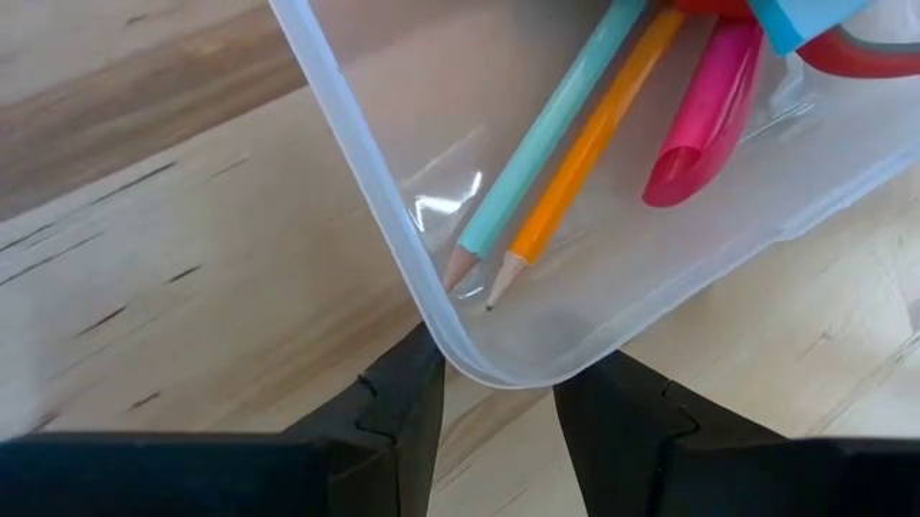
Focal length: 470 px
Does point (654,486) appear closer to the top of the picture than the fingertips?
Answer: no
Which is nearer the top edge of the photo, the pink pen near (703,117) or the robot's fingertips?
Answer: the pink pen near (703,117)
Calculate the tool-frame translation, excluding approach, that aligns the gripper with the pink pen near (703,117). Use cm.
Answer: 4.7 centimetres to the right, 5.0 centimetres up
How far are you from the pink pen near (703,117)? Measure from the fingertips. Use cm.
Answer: 7.2 centimetres
